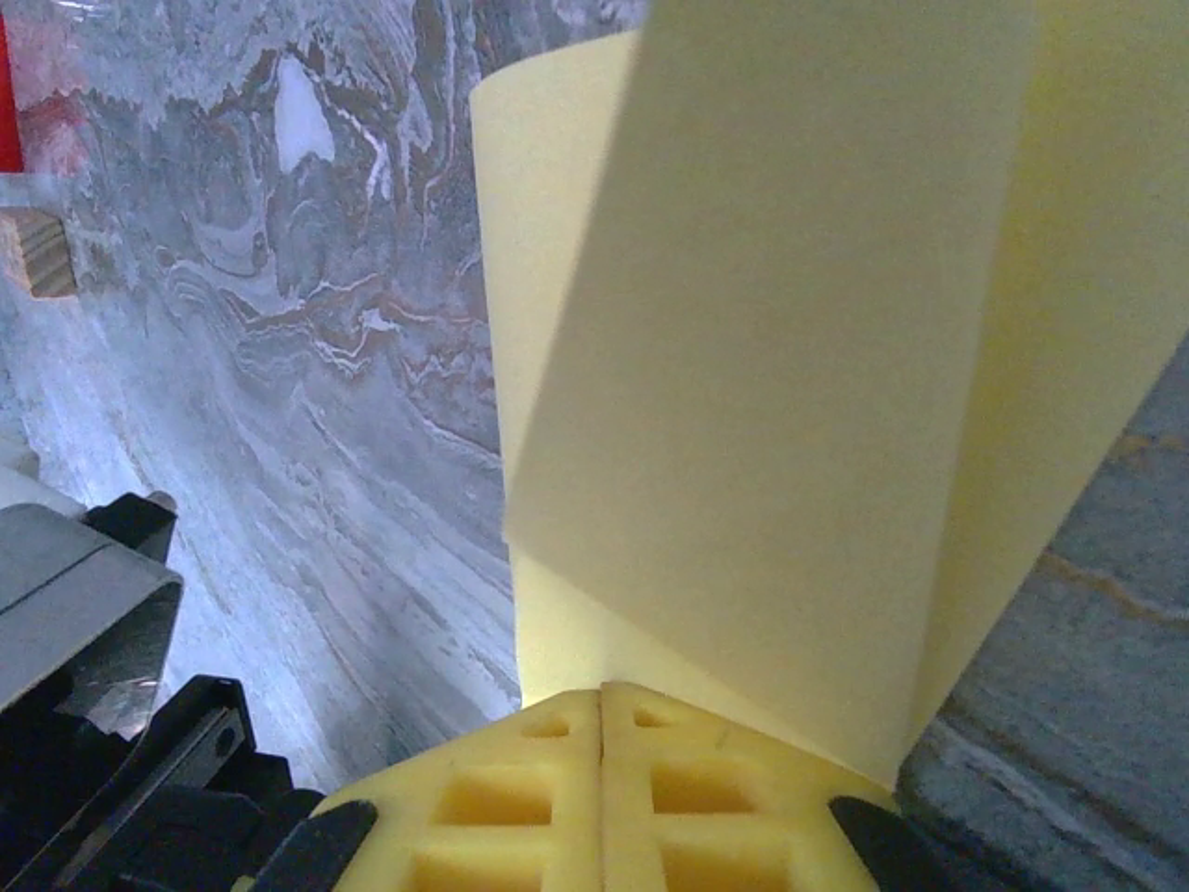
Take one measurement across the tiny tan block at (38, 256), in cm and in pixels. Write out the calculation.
Physical size ≈ 3.3 cm
Endpoints: (38, 210), (38, 296)
Size in the image = 296 − 210 = 86 px
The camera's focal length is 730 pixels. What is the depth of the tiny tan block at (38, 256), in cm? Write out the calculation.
Depth = focal length × physical size ÷ size in the image = 730 × 3.3 ÷ 86 = 28.0 cm
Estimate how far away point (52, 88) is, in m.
0.23
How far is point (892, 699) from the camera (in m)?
0.06
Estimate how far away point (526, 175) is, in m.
0.08
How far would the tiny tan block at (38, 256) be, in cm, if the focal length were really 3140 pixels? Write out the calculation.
Depth = focal length × physical size ÷ size in the image = 3140 × 3.3 ÷ 86 = 120.5 cm
